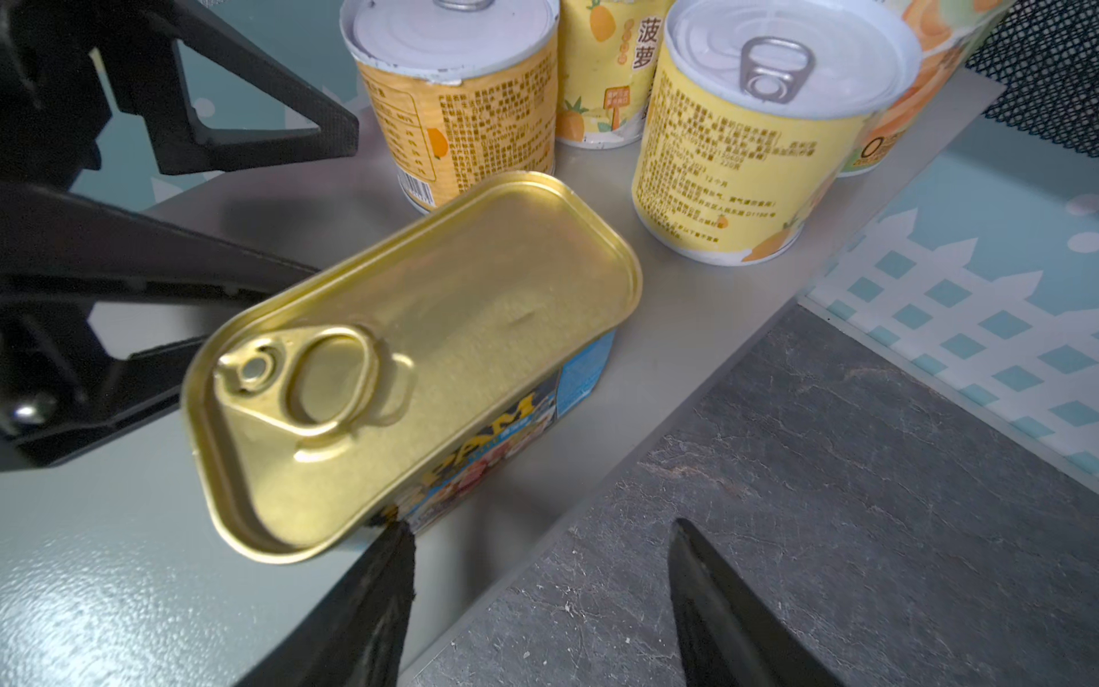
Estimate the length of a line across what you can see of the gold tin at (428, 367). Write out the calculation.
Real span ~ 10.1 cm
Edge pixels: (204, 490), (634, 256)
Span in pixels = sqrt((634 - 204)**2 + (490 - 256)**2) = 490 px
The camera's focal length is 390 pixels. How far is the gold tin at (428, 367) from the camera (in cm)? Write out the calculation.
Depth = focal length * real span / span in pixels = 390 * 10.1 / 490 = 8.0 cm
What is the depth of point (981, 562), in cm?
41.1
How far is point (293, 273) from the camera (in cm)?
10.0
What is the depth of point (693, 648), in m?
0.076
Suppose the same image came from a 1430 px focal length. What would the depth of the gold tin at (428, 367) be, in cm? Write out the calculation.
Depth = focal length * real span / span in pixels = 1430 * 10.1 / 490 = 29.5 cm
